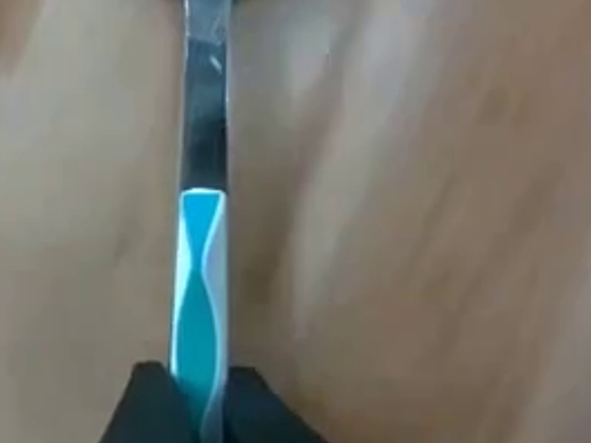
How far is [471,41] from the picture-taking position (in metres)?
0.120

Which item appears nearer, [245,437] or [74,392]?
[245,437]

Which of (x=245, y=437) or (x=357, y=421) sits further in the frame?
(x=357, y=421)

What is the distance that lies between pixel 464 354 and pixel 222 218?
1.81 inches

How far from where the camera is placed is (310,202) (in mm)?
116

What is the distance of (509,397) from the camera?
12.2cm

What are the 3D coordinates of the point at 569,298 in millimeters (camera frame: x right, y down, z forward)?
(42, 13, 124)

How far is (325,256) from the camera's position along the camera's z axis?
0.117 meters

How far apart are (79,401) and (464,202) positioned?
68 millimetres

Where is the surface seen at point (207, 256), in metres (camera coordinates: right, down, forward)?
(-0.013, 0.005, 0.103)

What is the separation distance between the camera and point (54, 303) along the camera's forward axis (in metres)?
0.108

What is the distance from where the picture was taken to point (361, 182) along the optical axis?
4.62 inches

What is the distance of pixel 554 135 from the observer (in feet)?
0.404

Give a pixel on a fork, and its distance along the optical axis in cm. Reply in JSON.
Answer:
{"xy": [209, 77], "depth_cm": 10.7}

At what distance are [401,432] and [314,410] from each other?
15 mm

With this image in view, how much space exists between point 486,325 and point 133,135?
6.3 centimetres

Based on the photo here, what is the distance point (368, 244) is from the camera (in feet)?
0.386
